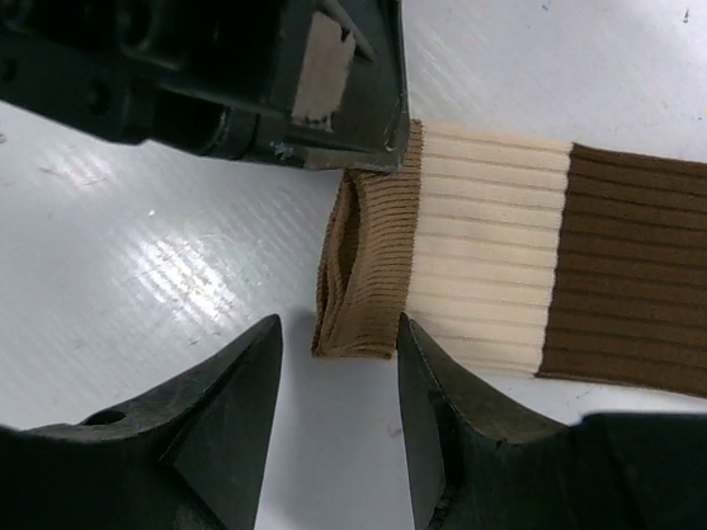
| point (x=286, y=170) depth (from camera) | 16.3 centimetres |
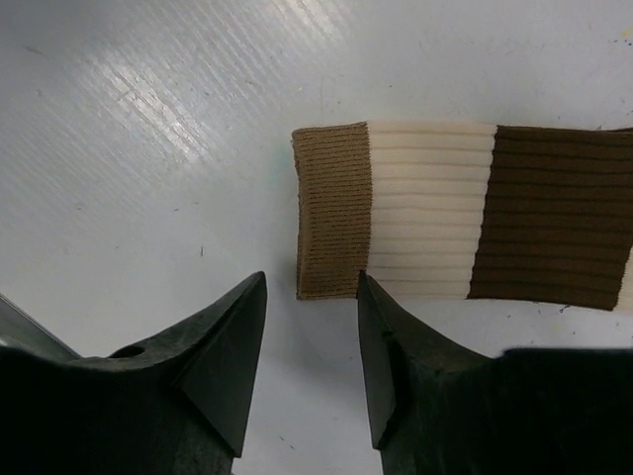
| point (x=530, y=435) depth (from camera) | 3.1 centimetres |
